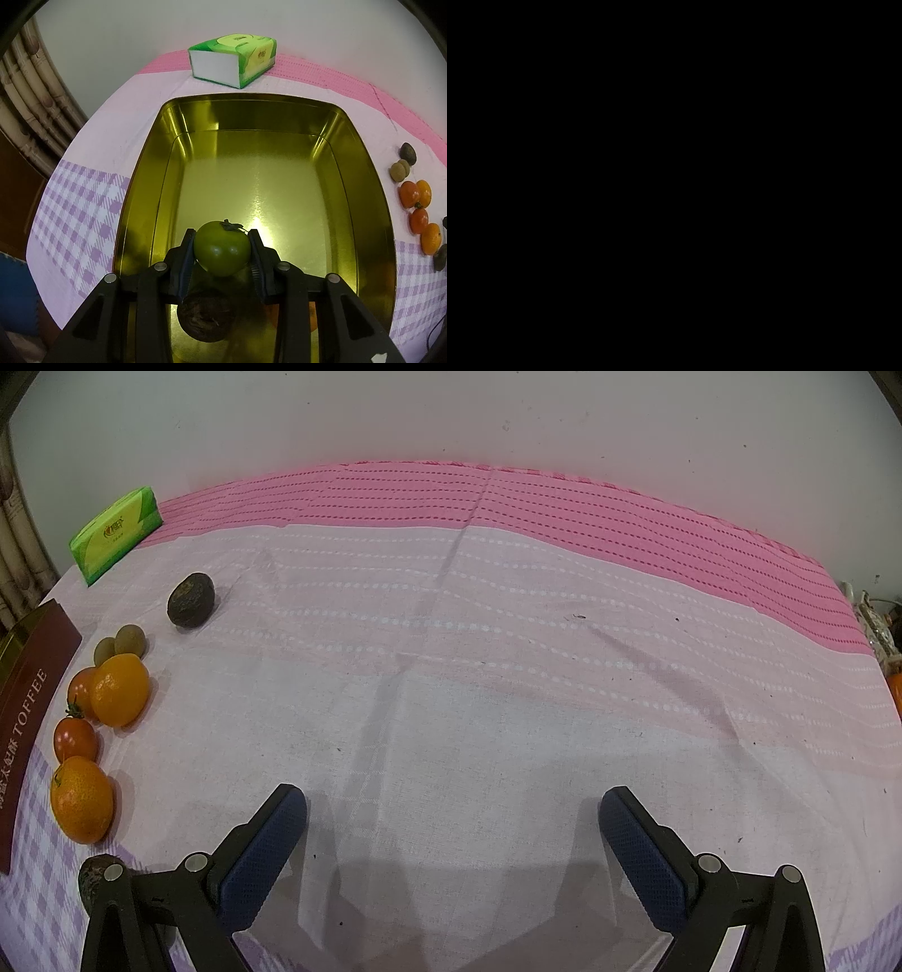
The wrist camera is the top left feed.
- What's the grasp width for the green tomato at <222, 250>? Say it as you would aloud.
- Thirty-four millimetres.
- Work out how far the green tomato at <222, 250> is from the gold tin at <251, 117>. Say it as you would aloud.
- One hundred twenty-six millimetres.
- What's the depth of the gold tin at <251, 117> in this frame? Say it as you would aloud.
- One hundred fifty-seven millimetres.
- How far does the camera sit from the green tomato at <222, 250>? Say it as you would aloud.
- Ninety-three millimetres.
